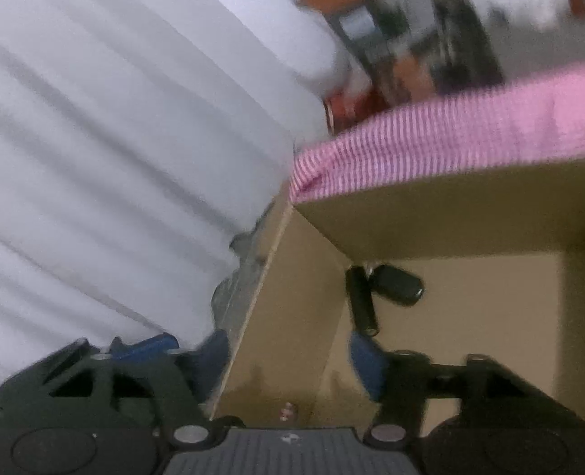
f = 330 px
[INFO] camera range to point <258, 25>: 1104mm
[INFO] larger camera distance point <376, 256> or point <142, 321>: Point <142, 321>
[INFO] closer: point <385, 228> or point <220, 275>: Point <385, 228>
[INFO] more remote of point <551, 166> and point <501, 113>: Point <501, 113>
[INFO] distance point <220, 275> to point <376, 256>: 1037mm
